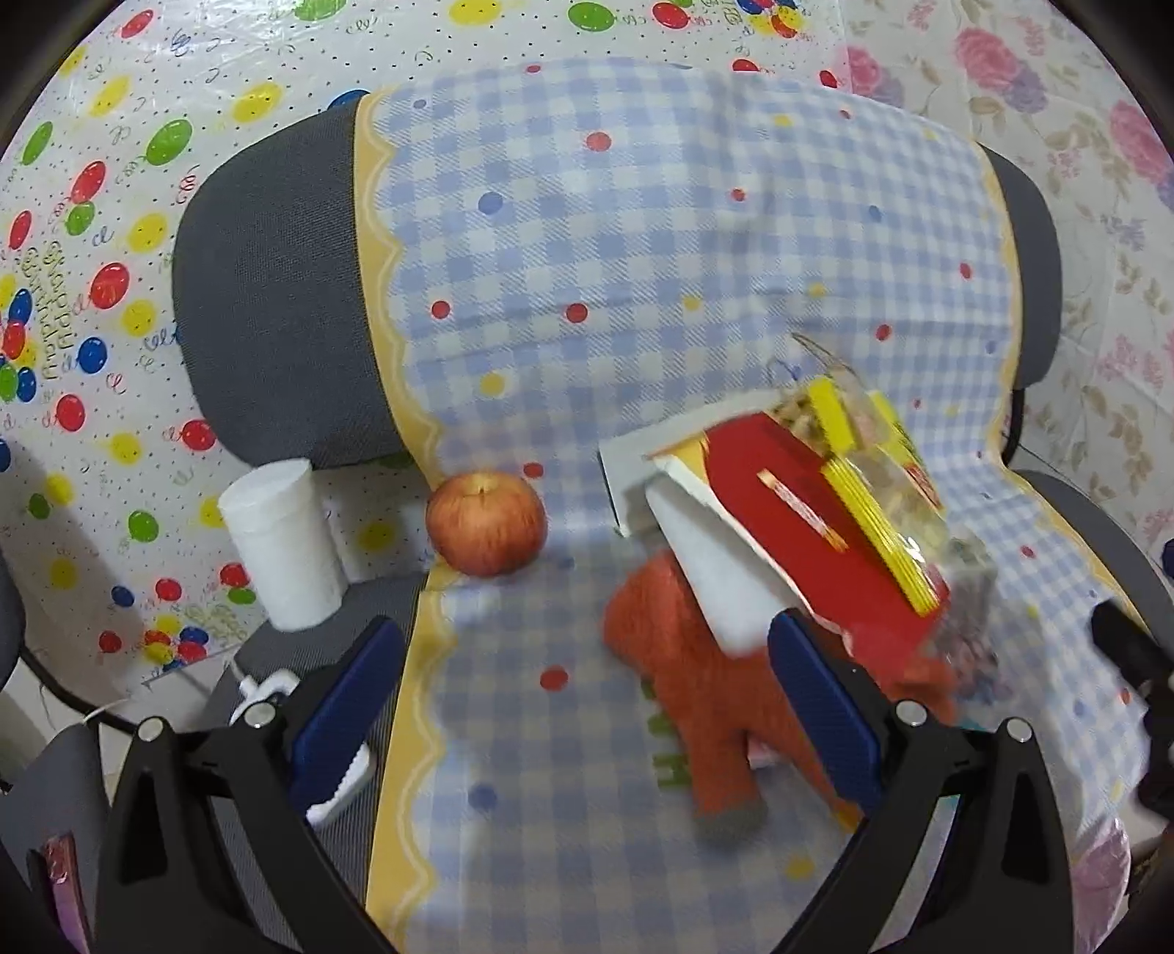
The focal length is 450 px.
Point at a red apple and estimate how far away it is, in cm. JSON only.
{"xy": [486, 523], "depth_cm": 28.1}
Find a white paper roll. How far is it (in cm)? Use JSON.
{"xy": [282, 544], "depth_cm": 24.6}
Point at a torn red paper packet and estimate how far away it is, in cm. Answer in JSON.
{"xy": [800, 529], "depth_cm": 18.2}
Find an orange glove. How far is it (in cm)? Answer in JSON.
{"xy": [704, 698], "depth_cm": 19.1}
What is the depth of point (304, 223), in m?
0.216
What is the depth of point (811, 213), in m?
0.248
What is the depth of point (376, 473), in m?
0.458
